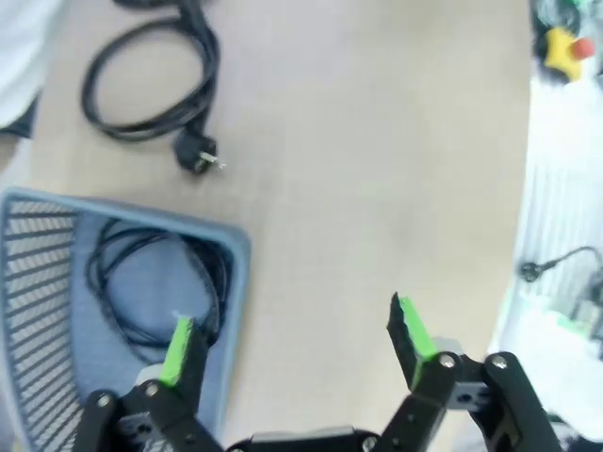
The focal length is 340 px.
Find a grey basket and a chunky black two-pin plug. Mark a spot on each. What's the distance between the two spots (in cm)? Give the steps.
Grey basket: pixel (49, 231), depth ≈ 27.7 cm
Chunky black two-pin plug: pixel (195, 151), depth ≈ 29.6 cm
Offset in the image plane ≈ 17.3 cm
Depth offset = 29.6 - 27.7 = 1.9 cm
Total distance = √(offset in the image plane² + depth offset²) = √(17.3² + 1.9²) = 17.4 cm
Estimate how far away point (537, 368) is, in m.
0.460
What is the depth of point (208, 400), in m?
0.357
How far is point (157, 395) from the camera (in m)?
0.088
